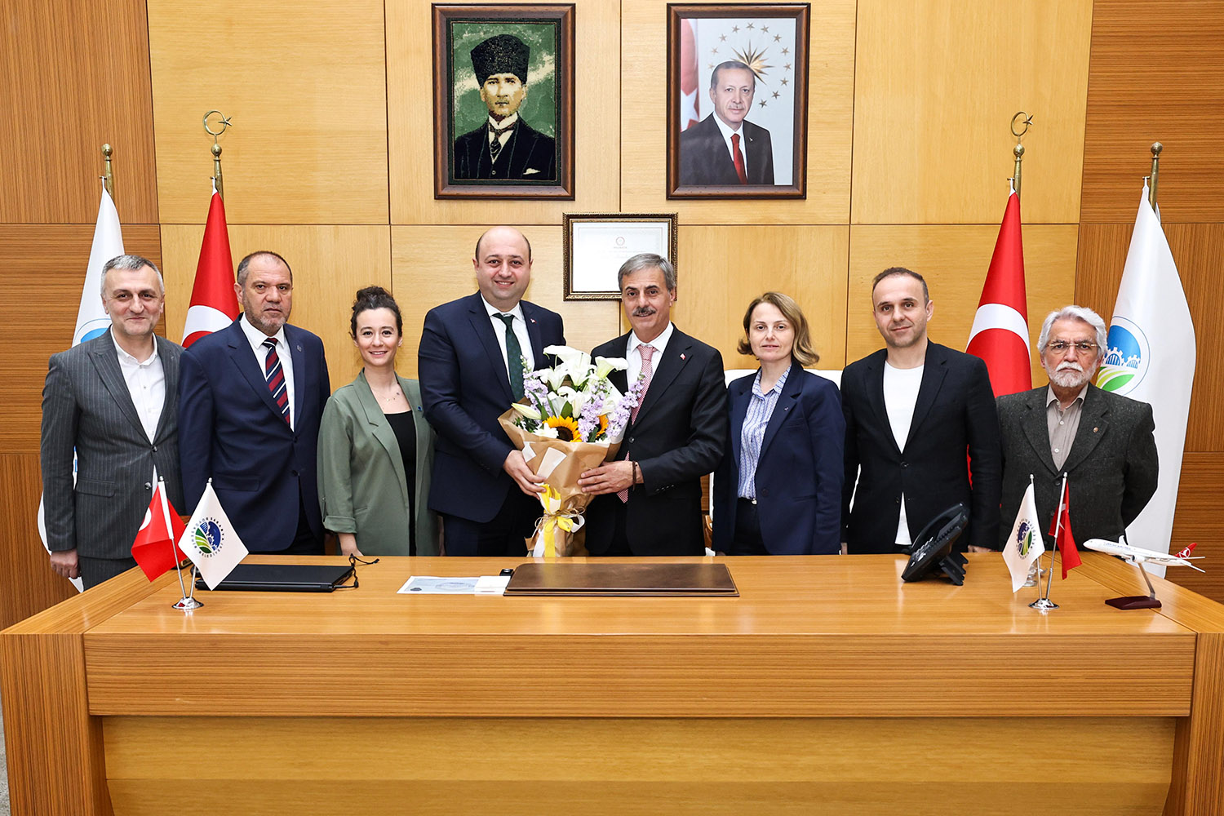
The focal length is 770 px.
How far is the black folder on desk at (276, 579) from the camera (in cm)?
181.1
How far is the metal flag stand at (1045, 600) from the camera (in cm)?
163.7
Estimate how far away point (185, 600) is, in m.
1.650
